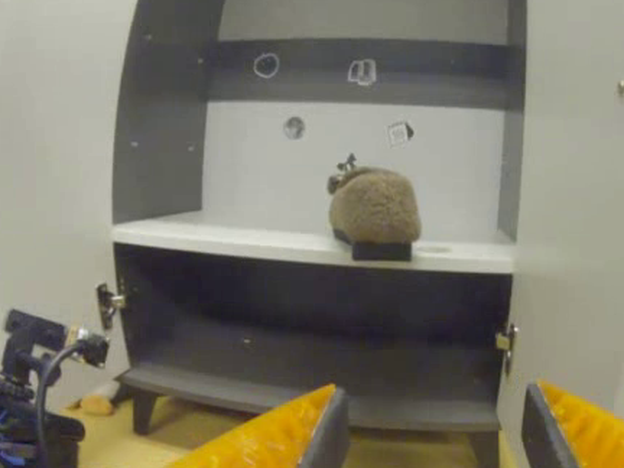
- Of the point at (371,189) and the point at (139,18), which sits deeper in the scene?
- The point at (139,18)
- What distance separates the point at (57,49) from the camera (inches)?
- 15.5 in
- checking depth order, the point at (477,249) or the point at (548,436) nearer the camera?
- The point at (548,436)
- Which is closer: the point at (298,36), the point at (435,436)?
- The point at (435,436)
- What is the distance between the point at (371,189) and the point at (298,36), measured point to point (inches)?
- 18.8 in
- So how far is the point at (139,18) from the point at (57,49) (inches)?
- 6.6 in
